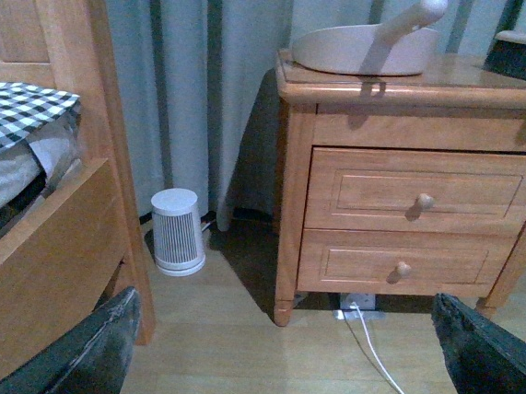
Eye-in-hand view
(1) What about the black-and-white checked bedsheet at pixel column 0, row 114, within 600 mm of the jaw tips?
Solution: yes
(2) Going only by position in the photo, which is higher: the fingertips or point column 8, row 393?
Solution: the fingertips
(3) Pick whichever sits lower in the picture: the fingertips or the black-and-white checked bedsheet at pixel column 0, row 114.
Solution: the fingertips
